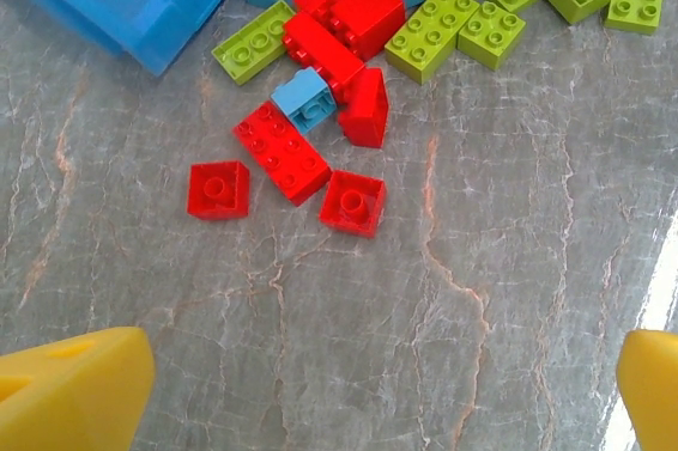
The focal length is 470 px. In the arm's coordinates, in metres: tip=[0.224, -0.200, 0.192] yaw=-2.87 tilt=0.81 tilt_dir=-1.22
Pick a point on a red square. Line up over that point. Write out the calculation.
Red square: at (219, 186)
Spot straight below the gripper: (413, 350)
Error right in the picture ≈ -0.117 m
Error up in the picture ≈ 0.097 m
Picture right, in the arm's axes = (cos(yaw), sin(yaw)) = (cos(-2.87), sin(-2.87)) = (-0.963, -0.268)
Picture up, in the arm's axes = (-sin(yaw), cos(yaw)) = (0.268, -0.963)
Move = error right × picture right + error up × picture up = -0.117 × (-0.963, -0.268) + 0.097 × (0.268, -0.963) = (0.139, -0.062) m
New position = tip + move = (0.224, -0.200) + (0.139, -0.062) = (0.363, -0.262) m
Length of the move = √(0.139² + (-0.062)²) = 0.152 m
Lined up to begin with (within 0.02 m)? 0.152 ≥ 0.02, so no
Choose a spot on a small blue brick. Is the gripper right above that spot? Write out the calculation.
Small blue brick: at (304, 99)
Spot straight below the gripper: (413, 350)
Error right in the picture ≈ -0.061 m
Error up in the picture ≈ 0.145 m
Picture right, in the arm's axes = (cos(yaw), sin(yaw)) = (cos(-2.87), sin(-2.87)) = (-0.963, -0.268)
Picture up, in the arm's axes = (-sin(yaw), cos(yaw)) = (0.268, -0.963)
Move = error right × picture right + error up × picture up = -0.061 × (-0.963, -0.268) + 0.145 × (0.268, -0.963) = (0.098, -0.123) m
New position = tip + move = (0.224, -0.200) + (0.098, -0.123) = (0.322, -0.323) m
Length of the move = √(0.098² + (-0.123)²) = 0.157 m
Lined up (within 0.02 m)? 0.157 ≥ 0.02, so no
